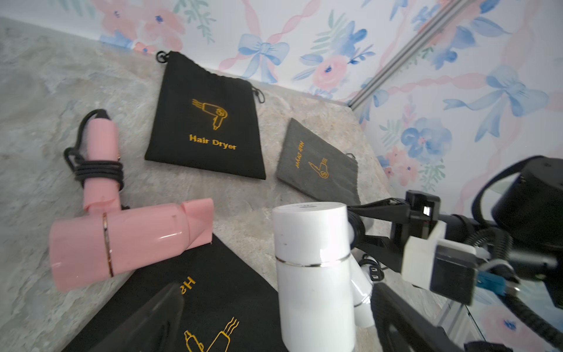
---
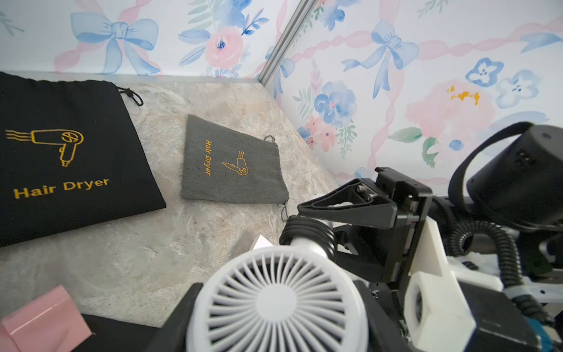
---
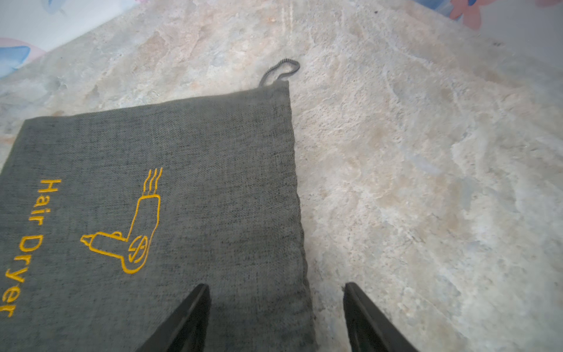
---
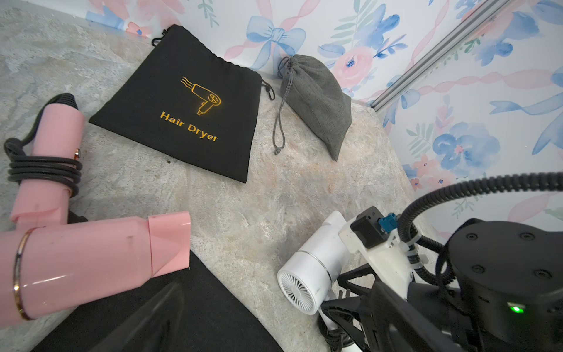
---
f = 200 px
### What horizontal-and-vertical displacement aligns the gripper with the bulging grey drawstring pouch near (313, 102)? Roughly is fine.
Right 8 cm, then up 3 cm.

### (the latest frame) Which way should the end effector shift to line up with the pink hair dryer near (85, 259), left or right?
Left.

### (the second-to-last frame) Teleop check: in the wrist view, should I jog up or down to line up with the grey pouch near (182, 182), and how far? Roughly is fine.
Up 2 cm.

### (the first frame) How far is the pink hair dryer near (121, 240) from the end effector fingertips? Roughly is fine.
~19 cm.

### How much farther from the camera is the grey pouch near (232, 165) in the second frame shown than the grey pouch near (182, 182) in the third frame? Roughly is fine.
33 cm.

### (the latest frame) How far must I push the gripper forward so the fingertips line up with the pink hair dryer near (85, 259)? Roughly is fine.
~5 cm.

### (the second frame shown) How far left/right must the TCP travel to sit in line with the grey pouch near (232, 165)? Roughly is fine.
Left 11 cm.

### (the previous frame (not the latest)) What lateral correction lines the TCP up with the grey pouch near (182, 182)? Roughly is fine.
Left 7 cm.

